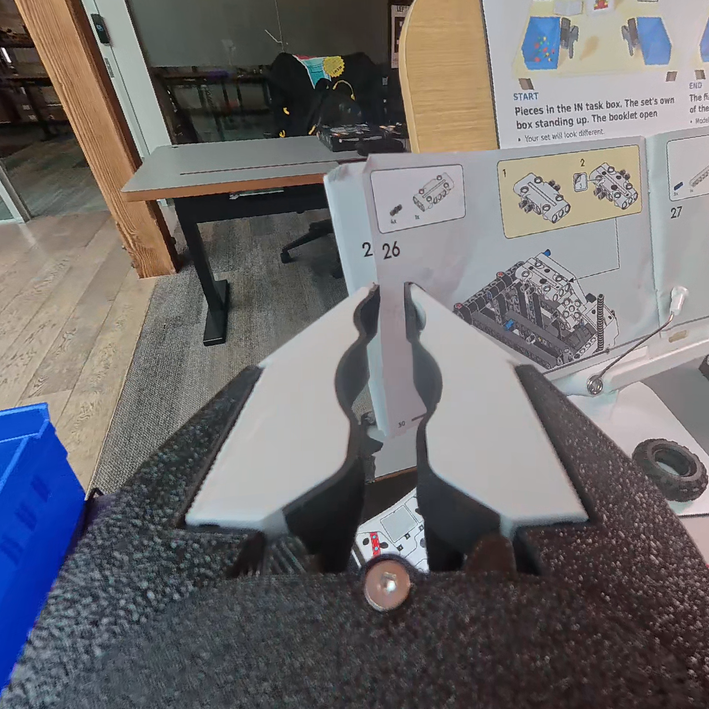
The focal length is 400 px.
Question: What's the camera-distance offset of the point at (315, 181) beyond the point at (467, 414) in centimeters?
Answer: About 127.1 centimetres.

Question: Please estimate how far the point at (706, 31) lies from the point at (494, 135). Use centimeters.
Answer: About 16.6 centimetres.

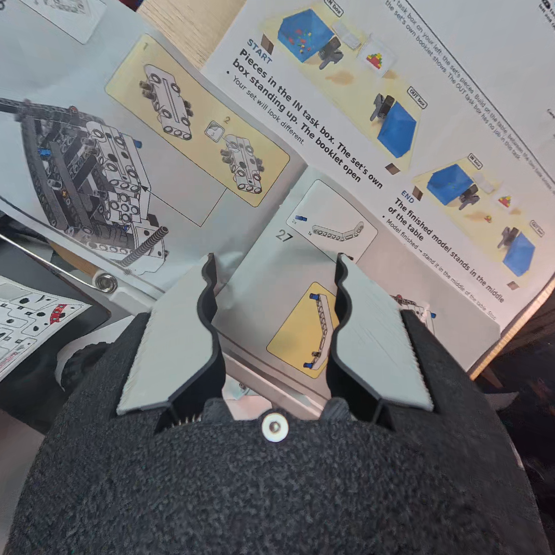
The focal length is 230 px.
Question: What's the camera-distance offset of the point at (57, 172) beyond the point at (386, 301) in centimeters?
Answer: About 3.1 centimetres.

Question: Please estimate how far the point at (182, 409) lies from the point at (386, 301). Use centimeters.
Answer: About 8.1 centimetres.

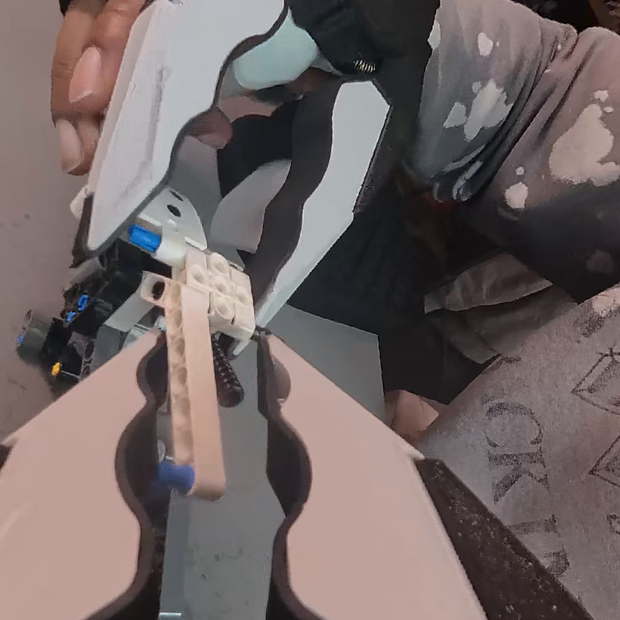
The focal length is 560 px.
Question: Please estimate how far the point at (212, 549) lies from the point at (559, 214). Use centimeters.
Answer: About 32.1 centimetres.

